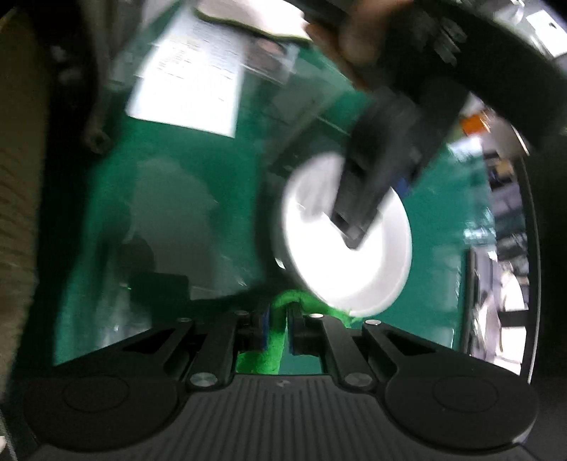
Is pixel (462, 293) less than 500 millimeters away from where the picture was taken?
Yes
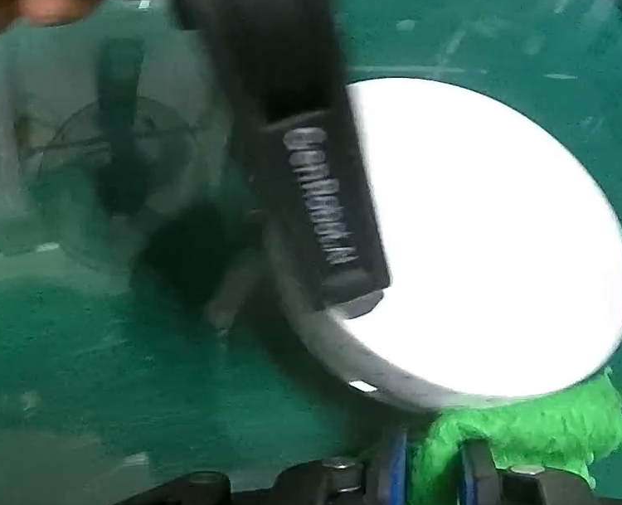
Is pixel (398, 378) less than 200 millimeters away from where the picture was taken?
Yes
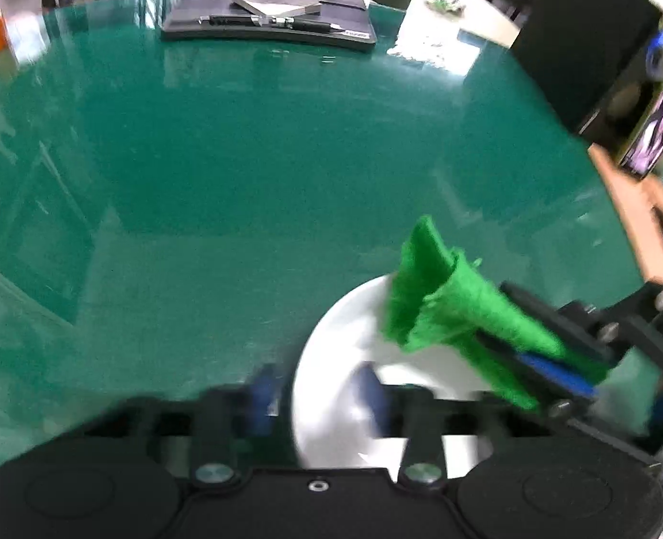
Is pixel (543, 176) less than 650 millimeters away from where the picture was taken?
Yes
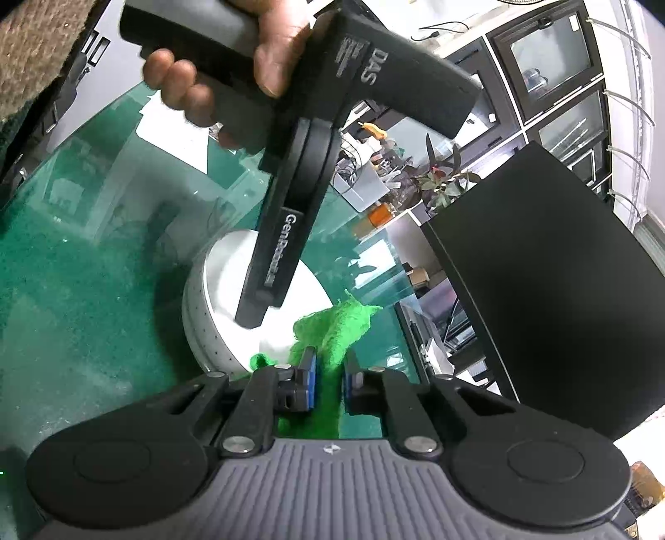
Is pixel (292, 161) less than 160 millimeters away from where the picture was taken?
Yes
